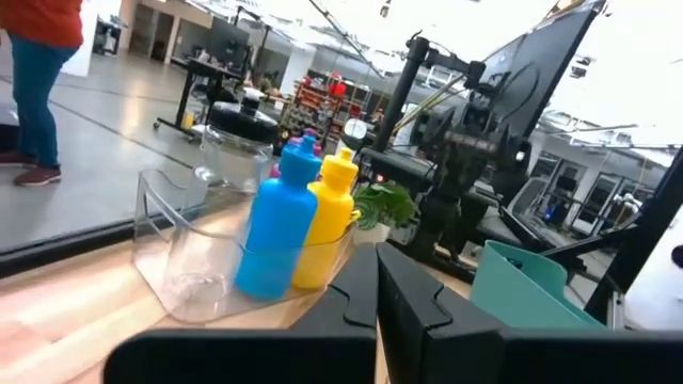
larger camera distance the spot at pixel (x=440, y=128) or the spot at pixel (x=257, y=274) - The spot at pixel (x=440, y=128)
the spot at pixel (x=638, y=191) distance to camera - 427 centimetres
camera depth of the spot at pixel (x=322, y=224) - 44 centimetres
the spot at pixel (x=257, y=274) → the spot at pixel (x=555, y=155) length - 505 centimetres
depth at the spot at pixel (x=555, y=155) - 451 centimetres
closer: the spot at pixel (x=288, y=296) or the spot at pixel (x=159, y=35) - The spot at pixel (x=288, y=296)
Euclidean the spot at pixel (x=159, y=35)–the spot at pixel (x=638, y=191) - 726 centimetres
